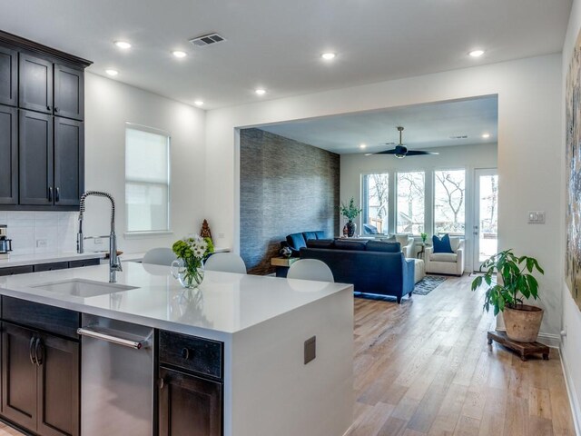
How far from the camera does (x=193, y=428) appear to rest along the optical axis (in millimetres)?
1531

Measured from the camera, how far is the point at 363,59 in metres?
4.19

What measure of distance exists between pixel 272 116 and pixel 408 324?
336cm

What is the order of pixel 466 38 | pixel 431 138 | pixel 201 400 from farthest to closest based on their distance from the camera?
1. pixel 431 138
2. pixel 466 38
3. pixel 201 400

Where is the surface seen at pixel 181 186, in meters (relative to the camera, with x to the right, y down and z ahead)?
(-1.62, -0.46, 5.88)

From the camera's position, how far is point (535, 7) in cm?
310

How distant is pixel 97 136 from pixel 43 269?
1.73 meters

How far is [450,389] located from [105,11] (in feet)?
13.1

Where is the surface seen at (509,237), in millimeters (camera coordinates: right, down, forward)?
(2273, 202, 4121)

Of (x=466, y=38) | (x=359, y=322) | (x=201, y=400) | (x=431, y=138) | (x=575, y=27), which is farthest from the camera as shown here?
(x=431, y=138)

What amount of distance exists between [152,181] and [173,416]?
429cm

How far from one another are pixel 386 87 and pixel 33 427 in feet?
15.2

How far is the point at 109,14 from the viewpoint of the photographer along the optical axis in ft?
10.8

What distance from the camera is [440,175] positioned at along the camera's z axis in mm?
9352

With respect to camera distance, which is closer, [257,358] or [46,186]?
[257,358]

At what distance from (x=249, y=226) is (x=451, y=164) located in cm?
517

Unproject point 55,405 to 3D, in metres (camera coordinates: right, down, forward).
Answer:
(-1.21, 0.96, 2.04)

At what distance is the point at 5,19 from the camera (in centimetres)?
337

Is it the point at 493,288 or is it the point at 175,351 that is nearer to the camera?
the point at 175,351

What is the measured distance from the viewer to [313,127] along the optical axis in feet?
23.8

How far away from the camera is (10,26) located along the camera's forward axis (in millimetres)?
3504

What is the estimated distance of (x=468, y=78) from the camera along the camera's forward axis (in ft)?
14.5
